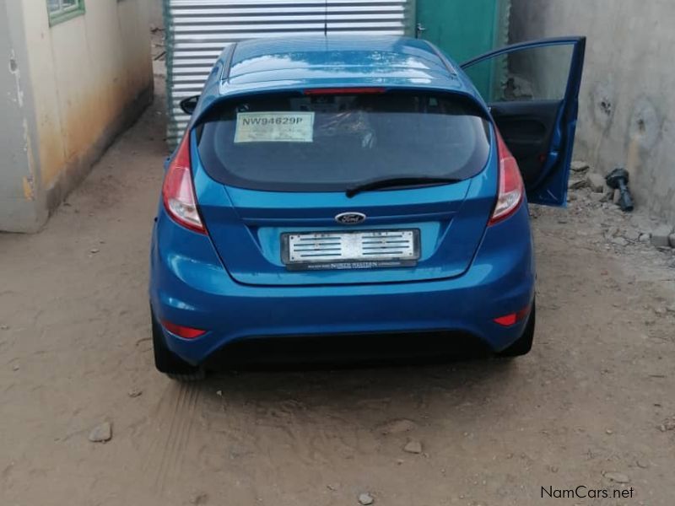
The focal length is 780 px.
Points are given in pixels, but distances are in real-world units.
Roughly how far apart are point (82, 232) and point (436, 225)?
159 inches

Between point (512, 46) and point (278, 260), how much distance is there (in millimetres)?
2624

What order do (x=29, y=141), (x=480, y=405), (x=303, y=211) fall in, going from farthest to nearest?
1. (x=29, y=141)
2. (x=480, y=405)
3. (x=303, y=211)

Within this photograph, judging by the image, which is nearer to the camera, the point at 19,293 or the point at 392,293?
the point at 392,293

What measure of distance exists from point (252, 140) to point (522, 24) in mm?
7408

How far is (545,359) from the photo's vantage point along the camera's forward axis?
13.9ft

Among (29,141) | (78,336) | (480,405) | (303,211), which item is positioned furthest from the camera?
(29,141)

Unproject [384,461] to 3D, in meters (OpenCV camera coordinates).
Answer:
(0.20, 0.91, 3.41)

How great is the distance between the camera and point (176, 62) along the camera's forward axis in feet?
27.9

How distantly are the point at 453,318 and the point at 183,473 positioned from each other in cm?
133

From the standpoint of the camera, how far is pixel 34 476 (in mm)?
3357

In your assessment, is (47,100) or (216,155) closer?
(216,155)

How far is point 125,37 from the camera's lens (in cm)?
989

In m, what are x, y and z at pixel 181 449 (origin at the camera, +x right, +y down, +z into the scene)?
(-0.70, 0.89, 3.52)

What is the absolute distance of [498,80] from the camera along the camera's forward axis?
916 centimetres

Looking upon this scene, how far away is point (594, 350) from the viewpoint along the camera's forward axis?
433 cm

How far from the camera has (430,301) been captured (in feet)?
10.6

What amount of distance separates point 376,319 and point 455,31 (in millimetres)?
6606

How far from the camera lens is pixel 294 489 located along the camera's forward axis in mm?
3246

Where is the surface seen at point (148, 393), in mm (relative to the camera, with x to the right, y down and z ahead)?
(-966, 717, 3994)

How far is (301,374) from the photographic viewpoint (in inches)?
162

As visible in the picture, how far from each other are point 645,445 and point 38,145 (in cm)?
500

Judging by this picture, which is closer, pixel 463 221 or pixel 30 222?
pixel 463 221
